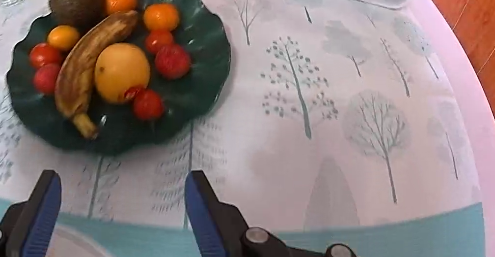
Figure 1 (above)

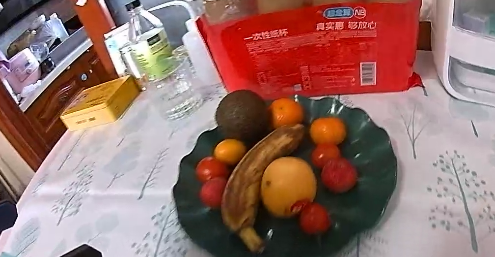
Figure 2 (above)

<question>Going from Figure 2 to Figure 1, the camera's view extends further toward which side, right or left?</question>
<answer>Right</answer>
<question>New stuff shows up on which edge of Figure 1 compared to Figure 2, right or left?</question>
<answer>Right</answer>
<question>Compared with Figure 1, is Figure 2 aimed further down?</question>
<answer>No</answer>
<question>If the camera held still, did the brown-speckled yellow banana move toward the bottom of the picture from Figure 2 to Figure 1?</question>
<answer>No</answer>
